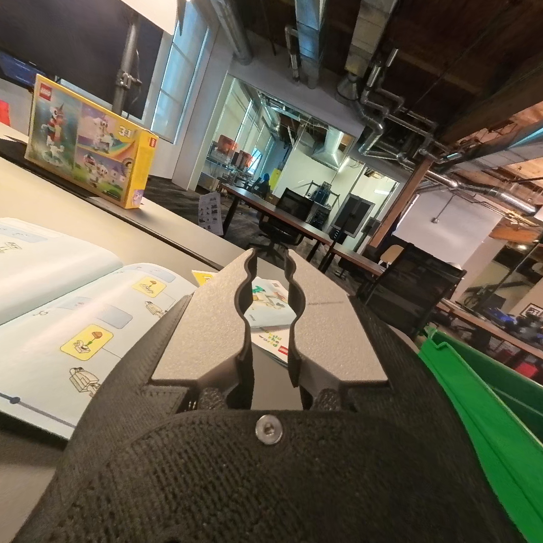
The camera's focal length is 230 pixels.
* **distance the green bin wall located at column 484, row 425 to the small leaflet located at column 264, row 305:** 0.237 meters
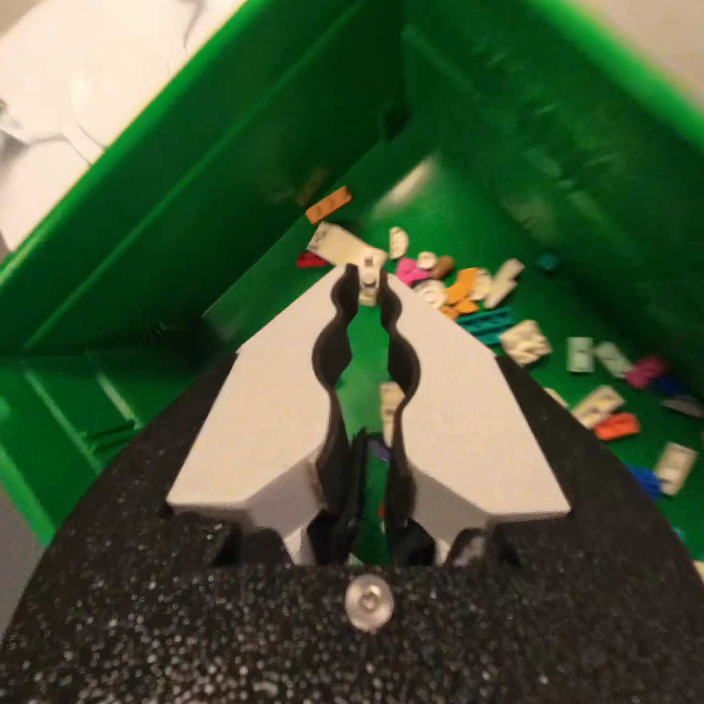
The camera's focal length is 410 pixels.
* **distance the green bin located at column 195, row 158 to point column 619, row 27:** 0.206 meters
